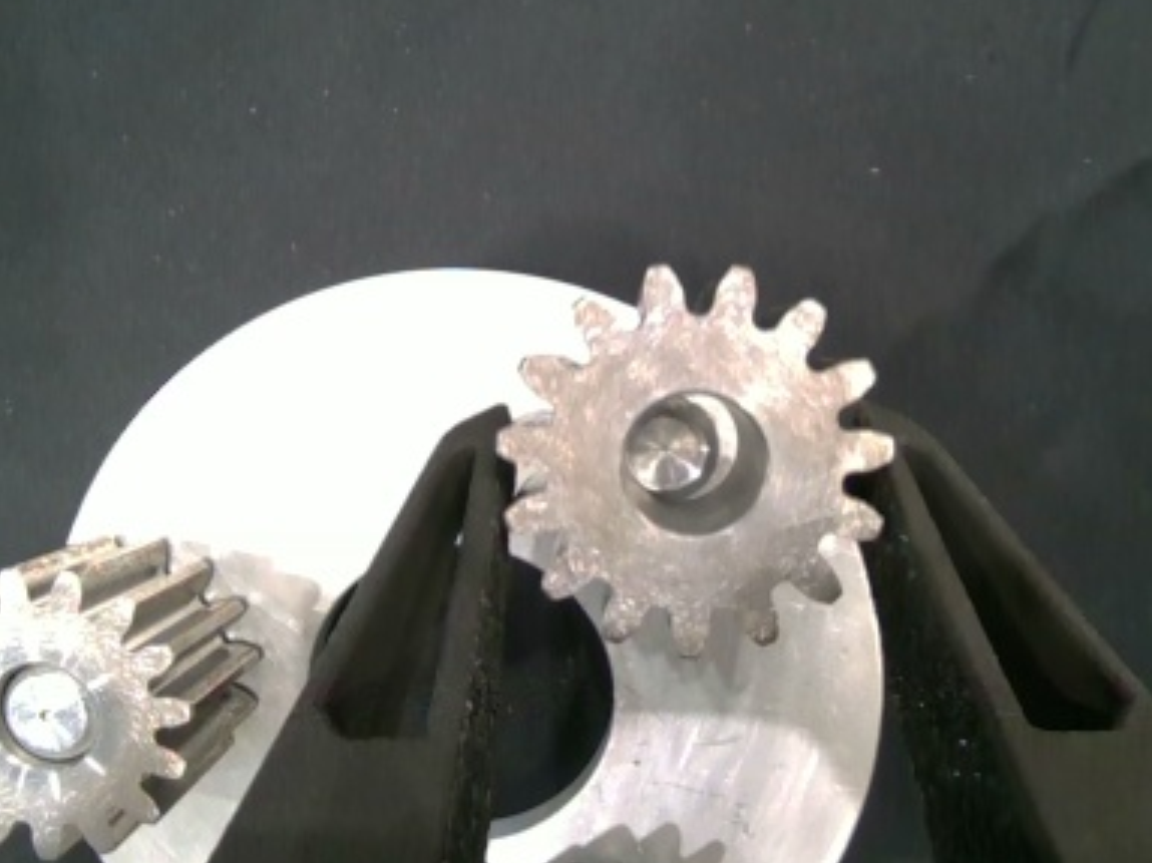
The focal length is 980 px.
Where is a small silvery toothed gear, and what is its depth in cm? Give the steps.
Pixel: (82, 702)
Opposite edges: (35, 559), (126, 833)
Apparent size = √((126 − 35)² + (833 − 559)²) = 289 px
Physical size ≈ 4.0 cm
Depth = focal length × physical size ÷ apparent size = 980 × 4.0 ÷ 289 = 13.6 cm
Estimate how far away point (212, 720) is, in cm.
14.5
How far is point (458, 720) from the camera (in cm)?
7.7
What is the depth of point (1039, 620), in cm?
8.7
